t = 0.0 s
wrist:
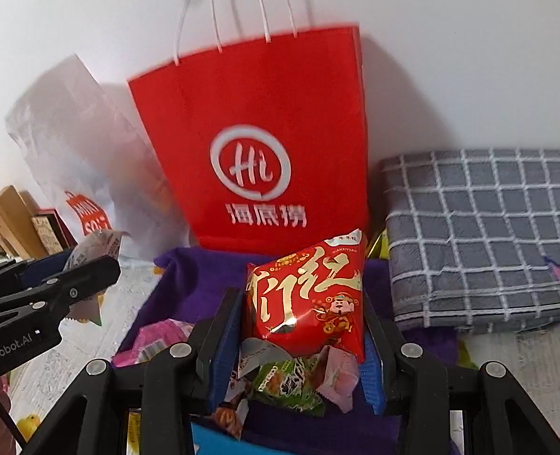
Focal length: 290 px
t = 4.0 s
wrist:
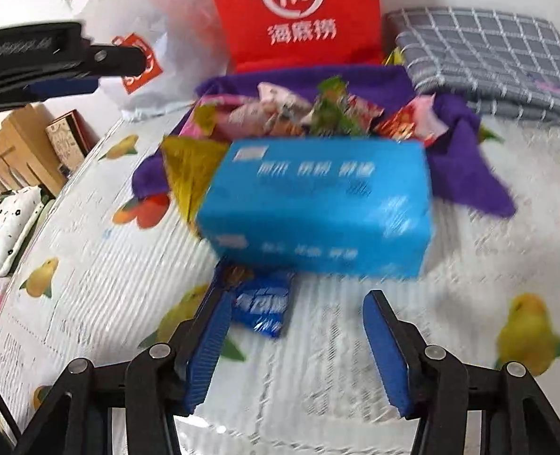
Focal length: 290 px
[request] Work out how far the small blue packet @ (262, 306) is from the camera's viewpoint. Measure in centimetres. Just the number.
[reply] 18.6
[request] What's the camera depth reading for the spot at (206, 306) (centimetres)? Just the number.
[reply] 10.0
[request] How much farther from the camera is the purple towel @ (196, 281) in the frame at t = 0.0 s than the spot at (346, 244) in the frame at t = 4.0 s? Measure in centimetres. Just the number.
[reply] 20.2
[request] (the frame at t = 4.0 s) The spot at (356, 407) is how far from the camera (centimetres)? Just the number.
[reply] 14.3
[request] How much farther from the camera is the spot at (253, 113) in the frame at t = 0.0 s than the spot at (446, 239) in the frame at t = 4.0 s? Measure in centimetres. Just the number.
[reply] 4.2
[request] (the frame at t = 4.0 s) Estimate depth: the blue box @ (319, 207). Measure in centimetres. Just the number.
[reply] 17.1
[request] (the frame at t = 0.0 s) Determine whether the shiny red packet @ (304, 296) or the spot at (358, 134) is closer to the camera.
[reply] shiny red packet @ (304, 296)
